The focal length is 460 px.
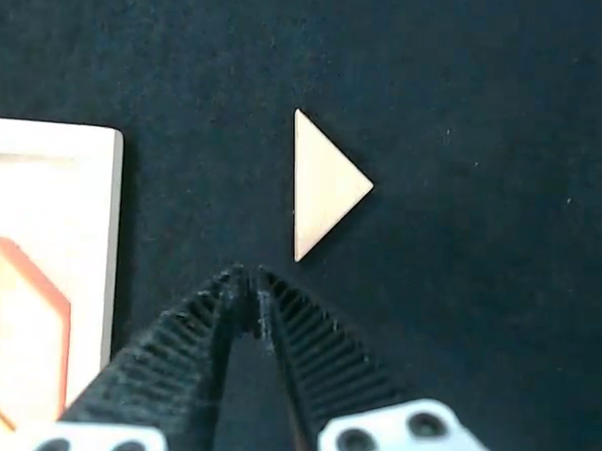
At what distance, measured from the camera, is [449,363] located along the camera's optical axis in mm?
163

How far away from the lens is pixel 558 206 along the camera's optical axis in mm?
164

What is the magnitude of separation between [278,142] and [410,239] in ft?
0.187

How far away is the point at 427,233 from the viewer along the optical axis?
16.1 cm

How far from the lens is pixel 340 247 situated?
0.523 feet

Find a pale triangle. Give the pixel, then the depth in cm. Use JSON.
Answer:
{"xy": [323, 186], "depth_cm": 15.1}

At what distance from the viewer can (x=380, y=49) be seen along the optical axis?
15.9cm

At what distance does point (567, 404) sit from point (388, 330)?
2.71 inches

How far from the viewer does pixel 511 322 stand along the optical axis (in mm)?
164

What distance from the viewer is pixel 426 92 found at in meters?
0.160

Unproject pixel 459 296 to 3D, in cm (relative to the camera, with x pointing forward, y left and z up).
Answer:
(16.3, -5.5, -2.5)

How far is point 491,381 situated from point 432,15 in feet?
0.421

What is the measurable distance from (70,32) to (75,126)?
32 mm

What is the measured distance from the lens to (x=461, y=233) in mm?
162

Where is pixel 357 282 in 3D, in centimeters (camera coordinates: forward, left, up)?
(16.0, -1.9, -2.0)
